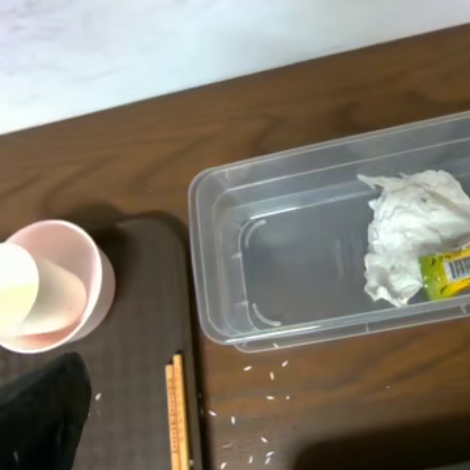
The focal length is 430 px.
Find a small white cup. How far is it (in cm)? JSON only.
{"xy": [18, 295], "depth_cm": 33.8}
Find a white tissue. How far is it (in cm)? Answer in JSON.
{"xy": [427, 213], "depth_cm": 36.3}
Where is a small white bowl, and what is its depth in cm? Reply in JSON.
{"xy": [55, 240], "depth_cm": 40.0}
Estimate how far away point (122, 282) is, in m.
0.418
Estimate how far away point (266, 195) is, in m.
0.376
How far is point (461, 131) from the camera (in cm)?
32.7
